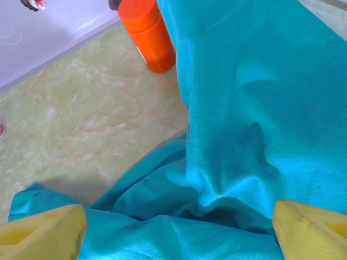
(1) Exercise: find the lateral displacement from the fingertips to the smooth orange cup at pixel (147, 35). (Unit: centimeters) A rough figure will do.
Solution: 4 cm left.
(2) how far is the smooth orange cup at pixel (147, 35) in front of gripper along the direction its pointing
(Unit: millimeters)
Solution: 236 mm.
